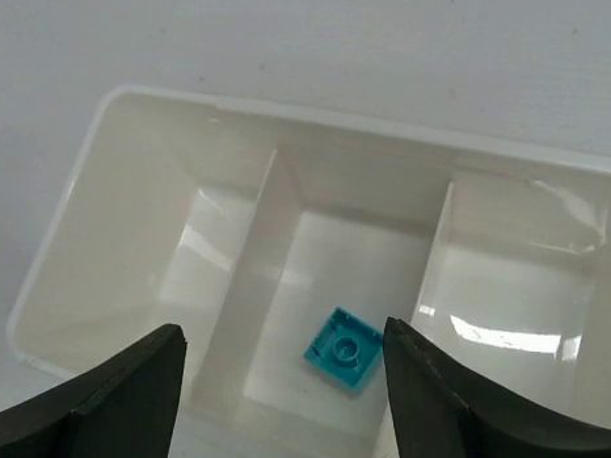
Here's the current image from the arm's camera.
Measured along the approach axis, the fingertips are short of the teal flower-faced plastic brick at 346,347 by 5.9 centimeters.
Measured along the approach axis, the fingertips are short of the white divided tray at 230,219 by 15.1 centimeters.
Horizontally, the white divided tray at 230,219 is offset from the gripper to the left.
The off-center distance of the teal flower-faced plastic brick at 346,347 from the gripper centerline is 2.9 centimeters right.
